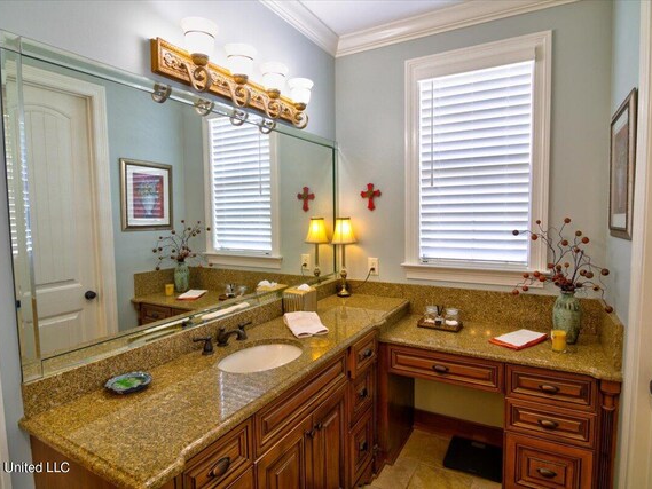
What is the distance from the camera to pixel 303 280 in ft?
8.26

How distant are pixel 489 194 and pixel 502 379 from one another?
3.53 feet

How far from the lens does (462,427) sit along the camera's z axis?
249 centimetres

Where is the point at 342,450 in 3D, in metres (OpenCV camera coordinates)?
(0.08, 1.00, 1.81)

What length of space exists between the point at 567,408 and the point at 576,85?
5.50 feet

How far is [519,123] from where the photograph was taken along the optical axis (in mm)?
2152

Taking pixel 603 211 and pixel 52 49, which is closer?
pixel 52 49

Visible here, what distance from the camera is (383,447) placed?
2177mm

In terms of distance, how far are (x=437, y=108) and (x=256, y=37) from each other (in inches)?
46.1

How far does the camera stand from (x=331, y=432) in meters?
1.71

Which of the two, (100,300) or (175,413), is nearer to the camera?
(175,413)

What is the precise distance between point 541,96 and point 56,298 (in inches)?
97.3

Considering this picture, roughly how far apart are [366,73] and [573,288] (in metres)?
1.88

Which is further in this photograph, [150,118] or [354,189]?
[354,189]

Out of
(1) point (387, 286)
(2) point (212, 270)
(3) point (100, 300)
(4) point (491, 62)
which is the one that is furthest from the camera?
(1) point (387, 286)

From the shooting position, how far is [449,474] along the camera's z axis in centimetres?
216

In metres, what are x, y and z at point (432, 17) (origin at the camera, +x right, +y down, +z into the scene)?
(0.67, -1.42, 2.32)

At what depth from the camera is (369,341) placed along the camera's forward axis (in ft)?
6.61

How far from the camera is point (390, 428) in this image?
2.23 metres

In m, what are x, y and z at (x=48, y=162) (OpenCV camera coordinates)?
(-0.86, -0.26, 1.19)

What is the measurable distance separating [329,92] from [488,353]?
200cm

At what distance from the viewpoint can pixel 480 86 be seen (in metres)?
2.24

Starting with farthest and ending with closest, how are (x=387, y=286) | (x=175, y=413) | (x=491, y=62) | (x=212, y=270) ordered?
(x=387, y=286), (x=491, y=62), (x=212, y=270), (x=175, y=413)
